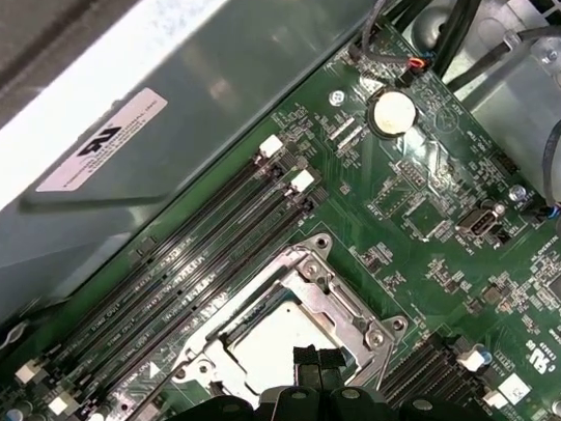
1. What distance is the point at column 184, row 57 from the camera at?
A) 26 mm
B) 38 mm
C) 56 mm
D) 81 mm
D
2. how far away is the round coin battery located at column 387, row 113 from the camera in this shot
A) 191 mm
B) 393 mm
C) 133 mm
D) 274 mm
A
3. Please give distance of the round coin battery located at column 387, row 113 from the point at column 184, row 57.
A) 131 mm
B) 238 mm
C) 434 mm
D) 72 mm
A
